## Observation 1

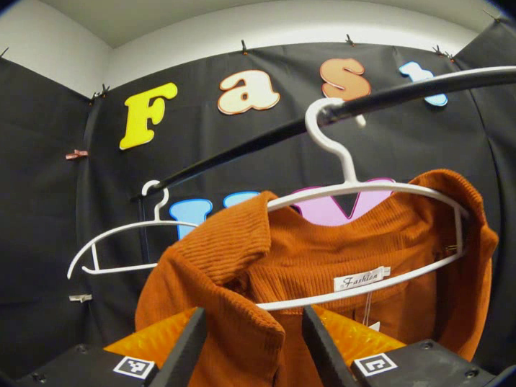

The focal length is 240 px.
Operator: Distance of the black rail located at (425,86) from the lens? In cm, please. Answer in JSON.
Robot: {"estimate_cm": 13.5}
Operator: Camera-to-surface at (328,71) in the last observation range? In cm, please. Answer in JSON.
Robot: {"estimate_cm": 83.7}
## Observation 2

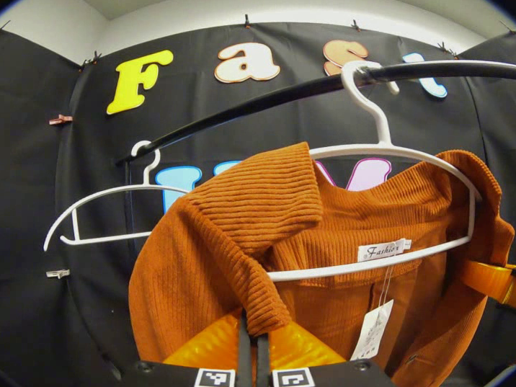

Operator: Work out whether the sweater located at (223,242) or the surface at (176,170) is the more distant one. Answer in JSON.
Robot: {"estimate": "surface at (176,170)"}
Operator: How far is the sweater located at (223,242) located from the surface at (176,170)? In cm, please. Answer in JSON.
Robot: {"estimate_cm": 66.5}
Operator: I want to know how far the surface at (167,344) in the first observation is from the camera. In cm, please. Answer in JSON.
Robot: {"estimate_cm": 8.2}
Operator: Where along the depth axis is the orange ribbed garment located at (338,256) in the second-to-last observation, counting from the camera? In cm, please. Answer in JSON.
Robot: {"estimate_cm": 20.1}
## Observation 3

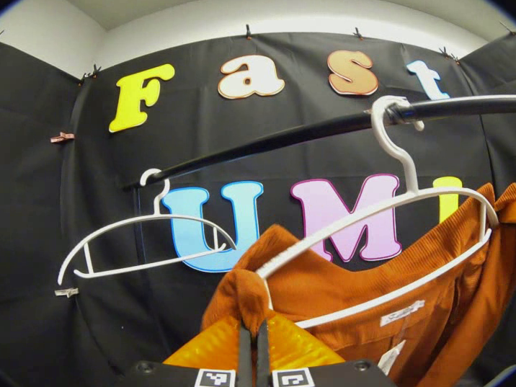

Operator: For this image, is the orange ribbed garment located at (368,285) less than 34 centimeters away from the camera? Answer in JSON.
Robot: {"estimate": true}
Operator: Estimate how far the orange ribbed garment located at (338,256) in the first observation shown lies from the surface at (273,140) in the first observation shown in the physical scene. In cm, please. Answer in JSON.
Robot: {"estimate_cm": 15.4}
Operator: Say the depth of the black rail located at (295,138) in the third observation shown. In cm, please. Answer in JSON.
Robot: {"estimate_cm": 22.3}
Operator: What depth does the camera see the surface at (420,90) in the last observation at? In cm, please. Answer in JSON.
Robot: {"estimate_cm": 71.8}
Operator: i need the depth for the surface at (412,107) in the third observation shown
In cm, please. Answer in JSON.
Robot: {"estimate_cm": 15.0}
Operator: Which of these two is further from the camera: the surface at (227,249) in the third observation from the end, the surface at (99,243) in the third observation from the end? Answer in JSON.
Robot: {"estimate": "surface at (99,243) in the third observation from the end"}
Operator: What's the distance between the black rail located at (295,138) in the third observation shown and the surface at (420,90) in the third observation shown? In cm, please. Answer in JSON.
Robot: {"estimate_cm": 94.5}
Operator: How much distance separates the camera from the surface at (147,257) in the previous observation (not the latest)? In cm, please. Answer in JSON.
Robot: {"estimate_cm": 12.8}
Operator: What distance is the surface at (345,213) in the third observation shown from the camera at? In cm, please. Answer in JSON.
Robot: {"estimate_cm": 64.9}
